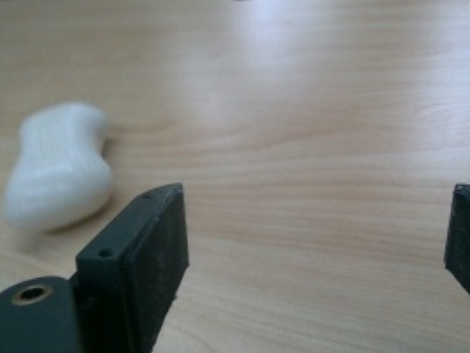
Would you say the white soap bar is wider than 1 inch? Yes
Please tell me the depth of the white soap bar as seen from the camera. Answer in inches. Tell me briefly. Around 6.7 inches.
